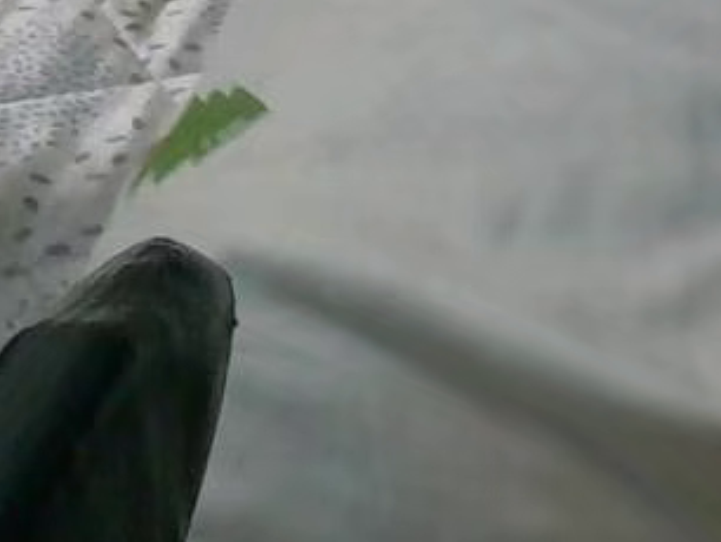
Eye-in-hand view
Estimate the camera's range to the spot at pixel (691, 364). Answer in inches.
6.7
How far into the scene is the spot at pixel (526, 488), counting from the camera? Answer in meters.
0.191
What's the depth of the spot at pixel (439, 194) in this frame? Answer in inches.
8.2
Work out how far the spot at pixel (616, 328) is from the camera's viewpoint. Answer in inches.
7.0
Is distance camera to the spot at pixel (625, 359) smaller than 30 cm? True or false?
True
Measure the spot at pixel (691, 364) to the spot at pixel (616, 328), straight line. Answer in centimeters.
1.6
